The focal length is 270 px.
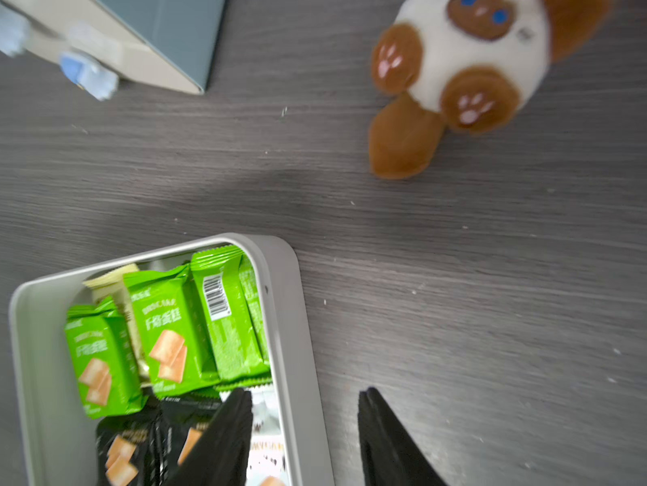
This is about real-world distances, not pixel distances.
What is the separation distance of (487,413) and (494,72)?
163 mm

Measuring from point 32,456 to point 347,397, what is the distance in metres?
0.212

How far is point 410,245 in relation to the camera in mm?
167

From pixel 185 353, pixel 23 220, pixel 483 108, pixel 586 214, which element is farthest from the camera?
pixel 23 220

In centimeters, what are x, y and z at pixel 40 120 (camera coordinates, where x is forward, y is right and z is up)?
(24.8, -26.8, 10.8)

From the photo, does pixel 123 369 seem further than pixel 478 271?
Yes

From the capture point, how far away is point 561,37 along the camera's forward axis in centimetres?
12.1

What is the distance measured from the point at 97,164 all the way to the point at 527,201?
322 millimetres

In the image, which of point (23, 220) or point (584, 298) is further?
point (23, 220)

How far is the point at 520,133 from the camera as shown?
0.152m

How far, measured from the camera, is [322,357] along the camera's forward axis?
0.181 meters

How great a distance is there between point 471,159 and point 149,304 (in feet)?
0.701

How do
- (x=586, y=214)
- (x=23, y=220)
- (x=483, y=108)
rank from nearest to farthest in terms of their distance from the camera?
(x=483, y=108), (x=586, y=214), (x=23, y=220)

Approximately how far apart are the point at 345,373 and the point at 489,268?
10.5 centimetres

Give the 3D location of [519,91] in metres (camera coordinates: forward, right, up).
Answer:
(0.120, 0.084, 0.060)

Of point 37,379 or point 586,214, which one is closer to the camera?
point 586,214

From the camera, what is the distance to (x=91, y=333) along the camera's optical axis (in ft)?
0.603

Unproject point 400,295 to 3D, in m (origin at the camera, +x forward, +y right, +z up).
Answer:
(0.169, 0.047, -0.030)

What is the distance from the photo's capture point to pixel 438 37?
11.8 cm

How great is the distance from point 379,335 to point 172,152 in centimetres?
20.0

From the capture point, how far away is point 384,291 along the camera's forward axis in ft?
0.560

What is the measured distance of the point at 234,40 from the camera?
195 mm

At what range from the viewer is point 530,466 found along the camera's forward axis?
0.498 ft
